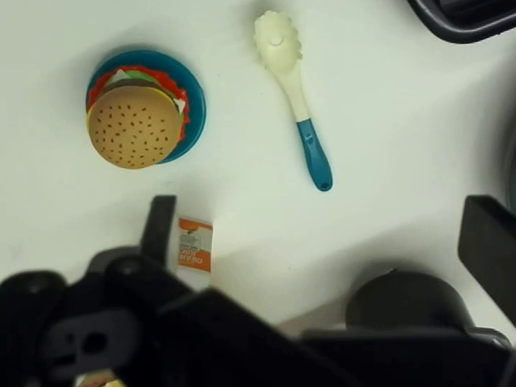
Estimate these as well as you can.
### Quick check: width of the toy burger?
9.5 cm.

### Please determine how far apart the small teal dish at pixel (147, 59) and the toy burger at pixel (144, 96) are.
5.1 cm.

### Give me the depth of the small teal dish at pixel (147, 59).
41.5 cm.

